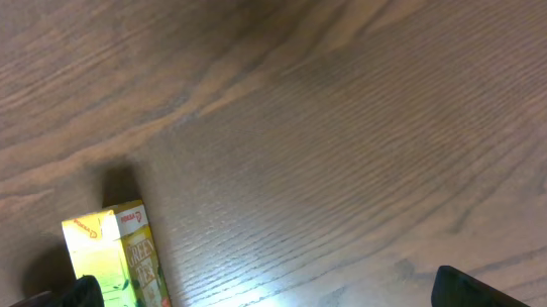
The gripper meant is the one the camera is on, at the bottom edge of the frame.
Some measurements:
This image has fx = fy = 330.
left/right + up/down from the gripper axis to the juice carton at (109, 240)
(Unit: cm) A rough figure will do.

Move 10 cm left and 6 cm down.

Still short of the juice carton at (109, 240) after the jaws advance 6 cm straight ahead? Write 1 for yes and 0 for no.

1

